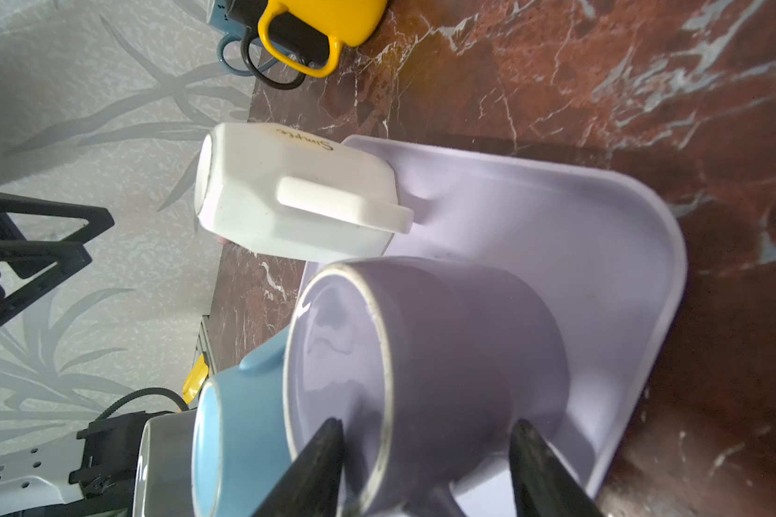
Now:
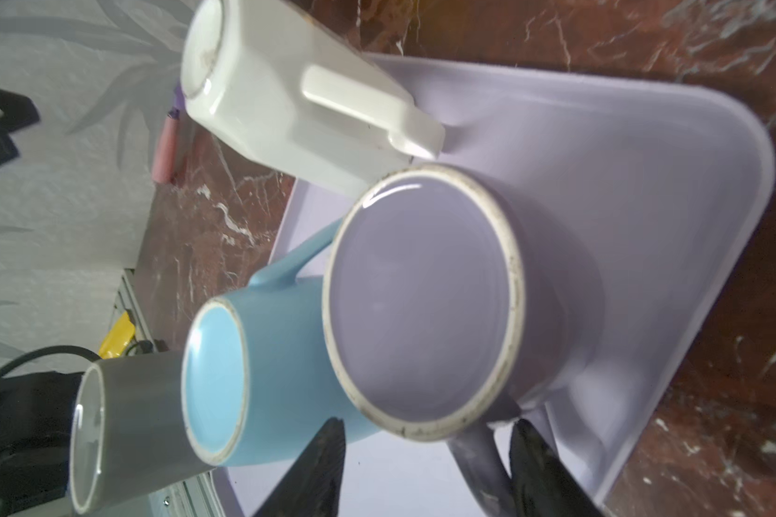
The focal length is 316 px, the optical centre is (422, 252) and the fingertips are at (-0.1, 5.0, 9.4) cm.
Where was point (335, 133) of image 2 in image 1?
[312, 224]
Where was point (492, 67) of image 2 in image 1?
[447, 149]
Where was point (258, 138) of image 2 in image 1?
[249, 238]
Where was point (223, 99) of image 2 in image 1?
[216, 216]
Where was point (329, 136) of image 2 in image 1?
[308, 228]
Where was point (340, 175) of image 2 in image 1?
[326, 253]
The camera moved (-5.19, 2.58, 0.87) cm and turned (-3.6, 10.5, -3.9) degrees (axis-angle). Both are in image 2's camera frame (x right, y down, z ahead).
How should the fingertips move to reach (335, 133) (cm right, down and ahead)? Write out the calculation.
In image 1: (312, 224)
Lens distortion: small
With the camera's turn undone = (312, 224) rotated by (3.6, -10.5, 3.9) degrees = (244, 190)
Parallax in x = 244 − 335 = -91 px
Pixels from centre = 244 − 422 = -178 px
Depth = (focal length × move right − pixels from centre × move ahead) / parallax = (316 × (-5.19) − (-178) × 0.87) / (-91) = (-1640.04 − (-154.86)) / (-91) = -1485.18 / (-91) = 16.3 cm
Right of the camera ≈ -4.5 cm
Down from the camera ≈ -5.8 cm
Offset = (right, down, depth) − fingertips = (-4.5, -5.8, 16.3) − (-0.1, 5.0, 9.4) = (-4.4, -10.8, 6.9) cm
Between the fingers? no
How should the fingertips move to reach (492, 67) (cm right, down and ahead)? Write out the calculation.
In image 1: (447, 149)
Lens distortion: small
With the camera's turn undone = (447, 149) rotated by (3.6, -10.5, 3.9) degrees = (397, 126)
Parallax in x = 397 − 492 = -95 px
Pixels from centre = 397 − 422 = -25 px
Depth = (focal length × move right − pixels from centre × move ahead) / parallax = (316 × (-5.19) − (-25) × 0.87) / (-95) = (-1640.04 − (-21.75)) / (-95) = -1618.29 / (-95) = 17.0 cm
Right of the camera ≈ 3.8 cm
Down from the camera ≈ -9.4 cm
Offset = (right, down, depth) − fingertips = (3.8, -9.4, 17.0) − (-0.1, 5.0, 9.4) = (3.9, -14.4, 7.6) cm
Between the fingers? no
